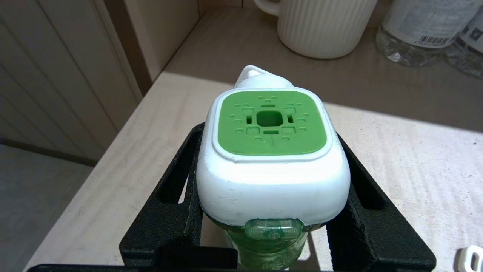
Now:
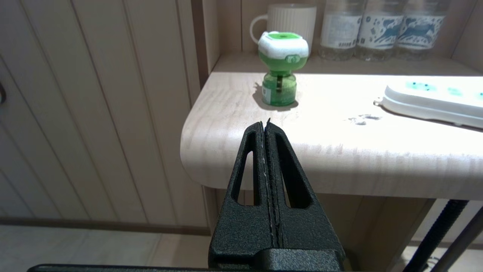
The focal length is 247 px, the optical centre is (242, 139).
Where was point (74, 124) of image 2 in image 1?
[37, 68]
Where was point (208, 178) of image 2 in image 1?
out of view
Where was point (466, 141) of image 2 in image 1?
out of view
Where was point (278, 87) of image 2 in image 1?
hidden
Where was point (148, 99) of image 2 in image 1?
[118, 53]
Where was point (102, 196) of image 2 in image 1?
[91, 142]
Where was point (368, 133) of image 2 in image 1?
out of view
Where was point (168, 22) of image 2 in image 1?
out of view
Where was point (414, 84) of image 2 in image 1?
out of view
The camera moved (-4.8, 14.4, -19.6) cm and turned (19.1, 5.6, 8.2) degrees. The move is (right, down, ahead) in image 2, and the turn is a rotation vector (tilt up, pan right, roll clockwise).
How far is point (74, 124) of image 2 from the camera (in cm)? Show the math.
Match in image 1: (37, 68)
Lens distortion: small
With the camera's turn undone = (37, 68) rotated by (-19.1, -5.6, -8.2) degrees = (-5, 183)
Shift in x = -5 - 74 = -79 px
Pixels from centre = -5 - 242 = -247 px
Depth = (focal length · move right - pixels from centre · move ahead) / shift = (247 · (-4.8) - (-247) · (-19.6)) / (-79) = (-1185.6 - 4841.2) / (-79) = -6026.8 / (-79) = 76.3 cm
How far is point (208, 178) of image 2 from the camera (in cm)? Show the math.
Match in image 1: out of view, so can't triangulate
Depth ≈ 27.2 cm
